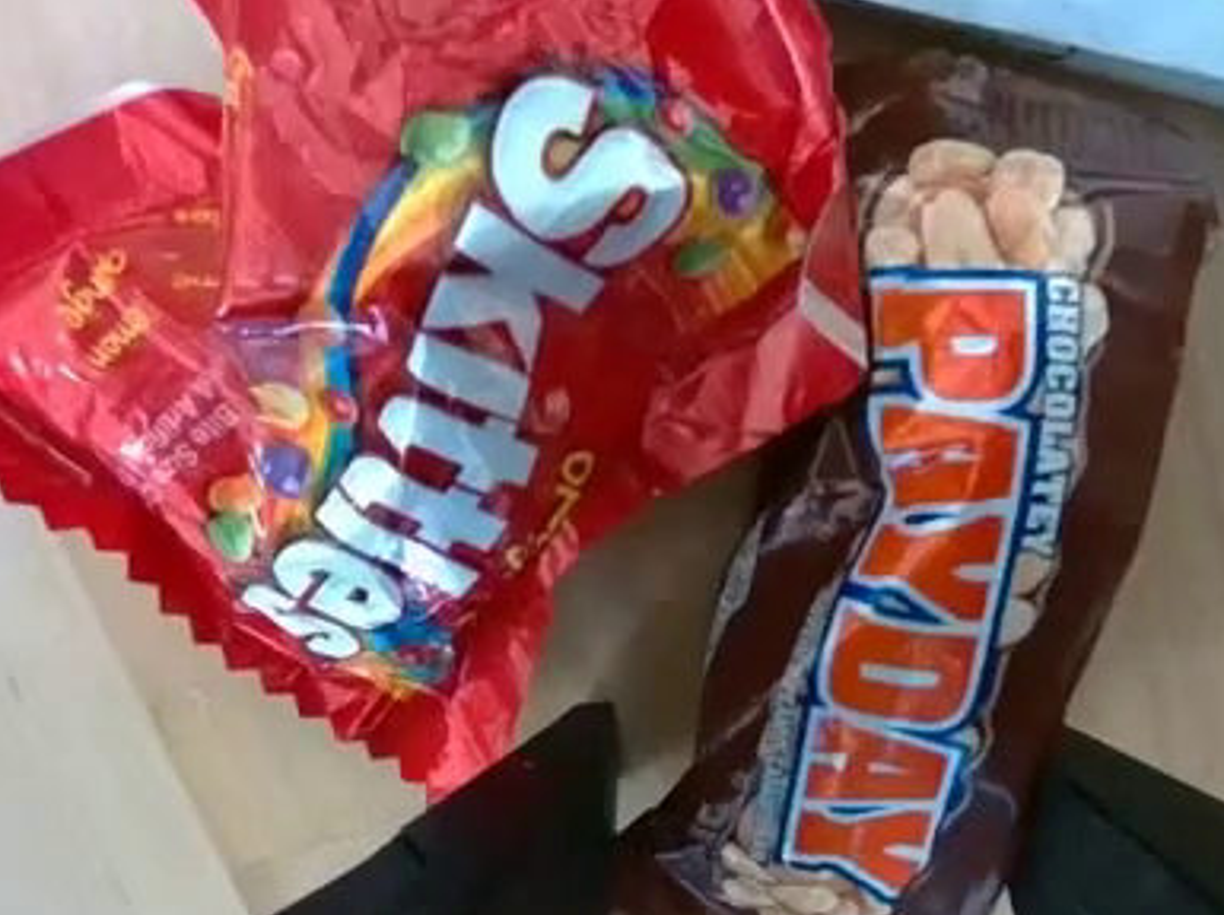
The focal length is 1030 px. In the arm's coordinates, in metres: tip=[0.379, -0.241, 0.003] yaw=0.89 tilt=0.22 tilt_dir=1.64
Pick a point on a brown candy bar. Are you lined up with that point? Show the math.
Brown candy bar: at (914, 595)
Where the gripper would land: (810, 751)
Offset right in the image ≈ 0.002 m
Offset up in the image ≈ 0.023 m
Image right, in the arm's axes = (cos(yaw), sin(yaw)) = (cos(0.89), sin(0.89)) = (0.629, 0.777)
Image up, in the arm's axes = (-sin(yaw), cos(yaw)) = (-0.777, 0.629)
Move = offset right * image right + offset up * image up = 0.002 * (0.629, 0.777) + 0.023 * (-0.777, 0.629) = (-0.017, 0.016) m
New position = tip + move = (0.379, -0.241) + (-0.017, 0.016) = (0.362, -0.225) m
Distance to move = sqrt((-0.017)^2 + 0.016^2) = 0.023 m
Lined up (within 0.02 m)? 0.023 >= 0.02, so no
